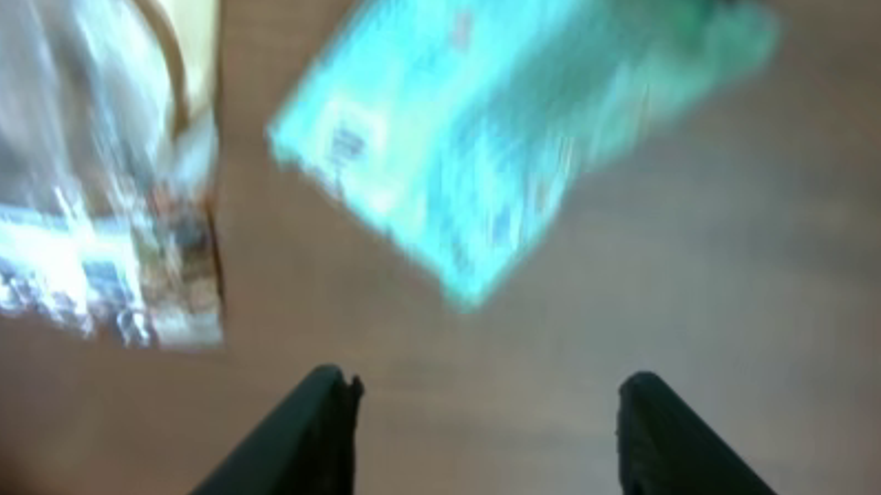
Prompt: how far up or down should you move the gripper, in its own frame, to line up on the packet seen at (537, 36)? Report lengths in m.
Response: 0.027 metres up.

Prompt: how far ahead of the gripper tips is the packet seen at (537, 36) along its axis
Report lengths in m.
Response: About 0.079 metres.

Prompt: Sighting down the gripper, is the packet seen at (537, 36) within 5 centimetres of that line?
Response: Yes.

